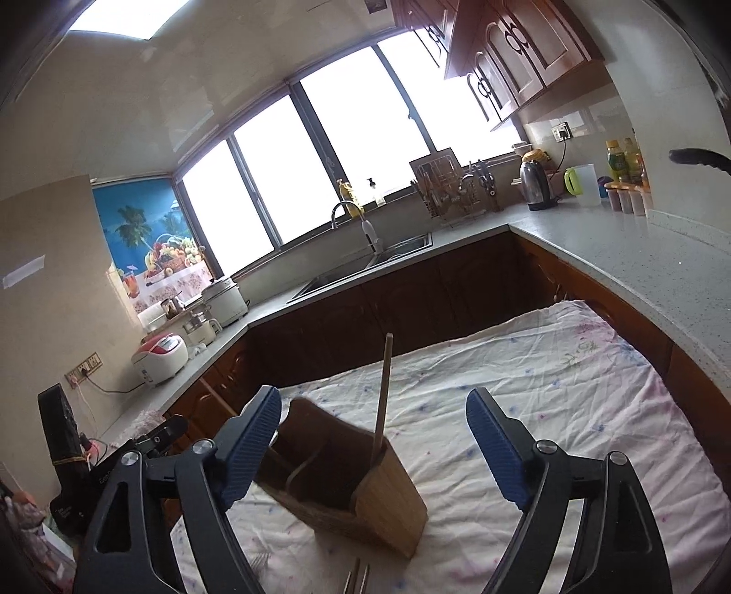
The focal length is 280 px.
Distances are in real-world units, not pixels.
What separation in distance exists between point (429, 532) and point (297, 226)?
218.9 centimetres

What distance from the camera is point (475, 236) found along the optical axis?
3.500 feet

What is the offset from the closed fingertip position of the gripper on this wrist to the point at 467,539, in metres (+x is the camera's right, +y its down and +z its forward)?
(0.091, 0.181, 0.063)

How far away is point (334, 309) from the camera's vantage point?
137.9 centimetres

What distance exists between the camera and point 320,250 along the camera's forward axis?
6.623ft

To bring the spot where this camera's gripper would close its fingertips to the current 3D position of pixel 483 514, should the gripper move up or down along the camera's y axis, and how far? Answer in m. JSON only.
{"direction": "down", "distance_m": 0.164}

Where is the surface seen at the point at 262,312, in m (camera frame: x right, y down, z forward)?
(-0.678, 0.000, 1.658)

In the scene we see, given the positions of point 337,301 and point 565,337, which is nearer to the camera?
point 565,337

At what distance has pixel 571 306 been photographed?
411 mm

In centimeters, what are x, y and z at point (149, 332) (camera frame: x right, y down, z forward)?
(-141.2, 12.7, 137.6)

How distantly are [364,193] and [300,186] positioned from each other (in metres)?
0.51

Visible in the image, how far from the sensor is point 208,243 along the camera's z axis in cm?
225.5

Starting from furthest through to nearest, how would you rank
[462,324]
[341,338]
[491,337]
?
[341,338] → [462,324] → [491,337]

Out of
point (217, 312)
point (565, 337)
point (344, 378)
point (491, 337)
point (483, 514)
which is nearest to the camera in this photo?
point (483, 514)

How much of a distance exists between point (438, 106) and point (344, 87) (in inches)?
28.08

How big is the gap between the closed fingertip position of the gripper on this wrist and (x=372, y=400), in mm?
355

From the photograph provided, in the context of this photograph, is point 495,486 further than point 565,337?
No

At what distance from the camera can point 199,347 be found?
1.42 metres

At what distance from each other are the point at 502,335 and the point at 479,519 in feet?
1.05

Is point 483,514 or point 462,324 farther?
point 462,324

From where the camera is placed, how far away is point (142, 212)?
64.50 inches

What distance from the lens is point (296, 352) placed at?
5.089 ft

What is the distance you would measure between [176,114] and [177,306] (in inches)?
57.36

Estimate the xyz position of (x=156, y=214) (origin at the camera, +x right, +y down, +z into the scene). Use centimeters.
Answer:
(-183.6, -83.7, 177.7)

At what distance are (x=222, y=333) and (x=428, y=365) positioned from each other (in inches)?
60.21

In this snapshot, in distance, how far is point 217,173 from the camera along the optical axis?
6.562 feet

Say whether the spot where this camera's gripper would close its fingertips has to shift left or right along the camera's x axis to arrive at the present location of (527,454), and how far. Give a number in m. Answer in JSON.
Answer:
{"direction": "right", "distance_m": 0.046}
